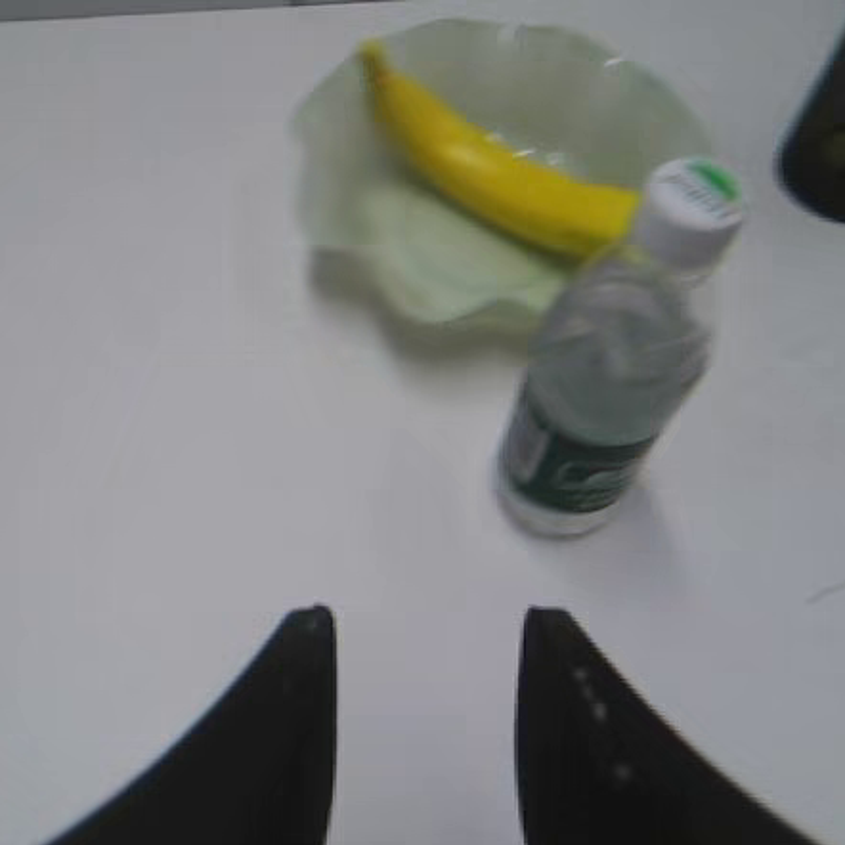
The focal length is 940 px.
The bottle at [620, 348] is roughly 0.05 m across.
The estimated depth of the bottle at [620, 348] from the camera is 0.31 m.
